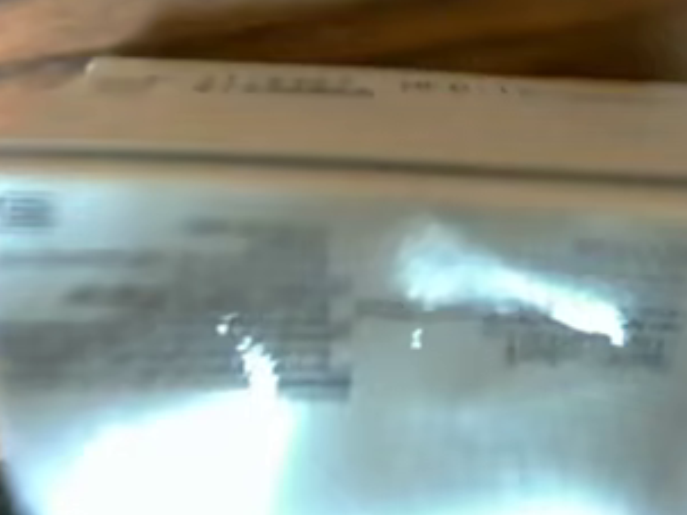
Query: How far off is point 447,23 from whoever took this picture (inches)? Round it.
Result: 3
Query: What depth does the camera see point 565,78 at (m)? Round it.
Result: 0.09
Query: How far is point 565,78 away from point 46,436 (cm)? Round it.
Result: 7
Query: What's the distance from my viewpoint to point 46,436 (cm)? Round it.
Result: 7
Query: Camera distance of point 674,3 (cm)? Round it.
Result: 8
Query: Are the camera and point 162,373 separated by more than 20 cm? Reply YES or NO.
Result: NO
